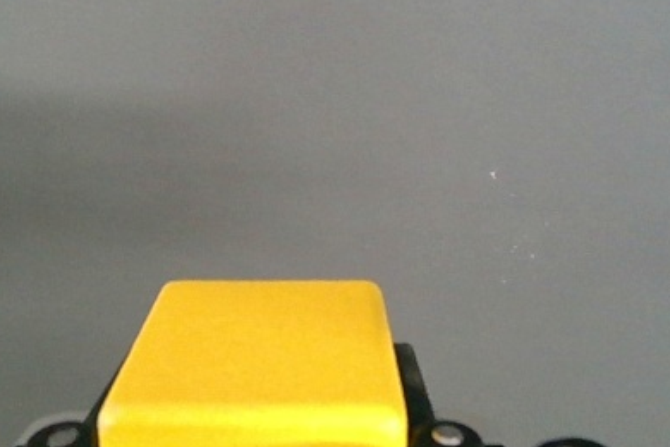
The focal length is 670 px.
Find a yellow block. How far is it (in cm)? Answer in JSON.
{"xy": [253, 420], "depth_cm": 10.3}
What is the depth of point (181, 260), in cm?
60.5
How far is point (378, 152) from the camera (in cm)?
56.3
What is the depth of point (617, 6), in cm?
51.6
